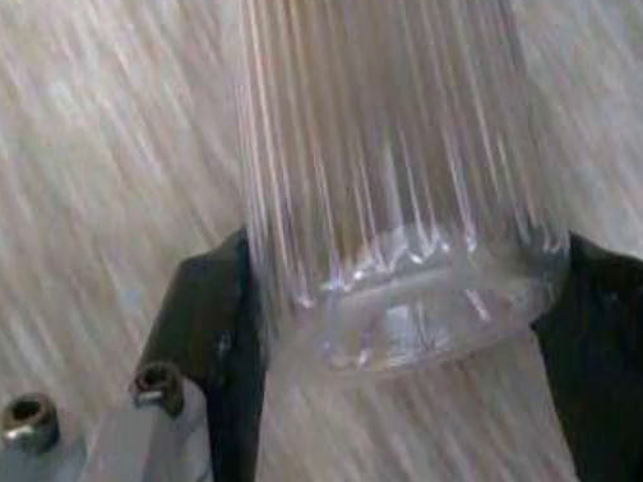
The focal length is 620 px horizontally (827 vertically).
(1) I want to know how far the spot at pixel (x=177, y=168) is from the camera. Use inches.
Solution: around 5.2 in
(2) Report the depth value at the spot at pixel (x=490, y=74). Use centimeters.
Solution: around 10.2 cm
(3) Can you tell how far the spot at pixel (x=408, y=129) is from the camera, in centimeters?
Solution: around 9.7 cm
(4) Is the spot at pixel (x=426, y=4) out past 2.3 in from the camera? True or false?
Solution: true
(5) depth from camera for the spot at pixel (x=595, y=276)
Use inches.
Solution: around 4.0 in
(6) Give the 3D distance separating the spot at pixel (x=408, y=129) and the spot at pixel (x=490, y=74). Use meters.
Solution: around 0.017 m
